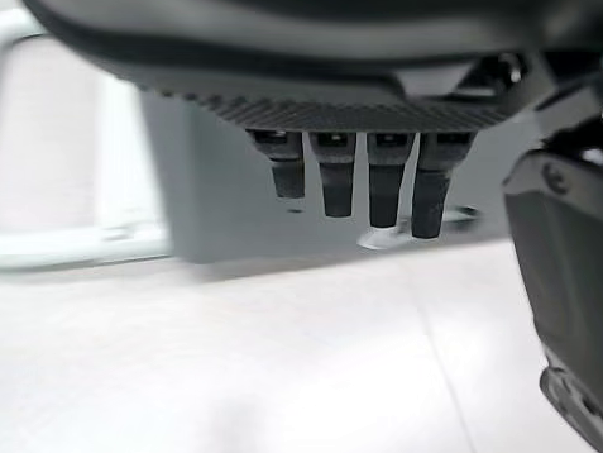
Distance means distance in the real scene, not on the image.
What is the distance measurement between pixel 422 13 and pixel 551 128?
3.5 centimetres

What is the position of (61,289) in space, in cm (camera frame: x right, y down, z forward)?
(-30.8, 8.3, 55.1)

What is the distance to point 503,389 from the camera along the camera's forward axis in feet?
1.855

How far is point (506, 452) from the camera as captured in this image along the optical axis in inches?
20.44

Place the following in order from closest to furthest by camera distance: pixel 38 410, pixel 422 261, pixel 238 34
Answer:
pixel 238 34
pixel 38 410
pixel 422 261

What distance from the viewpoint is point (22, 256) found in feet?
1.778

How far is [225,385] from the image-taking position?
1.715 ft

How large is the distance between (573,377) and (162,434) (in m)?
0.517

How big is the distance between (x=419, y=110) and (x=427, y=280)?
2.035 ft

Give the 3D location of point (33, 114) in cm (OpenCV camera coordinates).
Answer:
(-41.3, -17.3, 68.2)

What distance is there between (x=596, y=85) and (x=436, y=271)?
2.092 ft

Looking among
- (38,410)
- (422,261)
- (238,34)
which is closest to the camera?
(238,34)

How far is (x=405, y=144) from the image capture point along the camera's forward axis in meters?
0.109

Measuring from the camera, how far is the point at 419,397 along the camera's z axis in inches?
21.39

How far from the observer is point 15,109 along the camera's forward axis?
2.234 ft

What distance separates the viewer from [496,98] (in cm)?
6.1

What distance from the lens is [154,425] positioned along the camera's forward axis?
0.492 m

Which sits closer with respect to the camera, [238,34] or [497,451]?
[238,34]

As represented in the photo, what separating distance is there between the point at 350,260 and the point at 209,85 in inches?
23.14

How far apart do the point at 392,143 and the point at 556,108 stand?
0.053m

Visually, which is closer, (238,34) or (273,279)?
(238,34)

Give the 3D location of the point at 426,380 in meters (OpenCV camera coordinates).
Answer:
(0.191, 0.234, 0.557)

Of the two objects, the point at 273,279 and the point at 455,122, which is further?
the point at 273,279
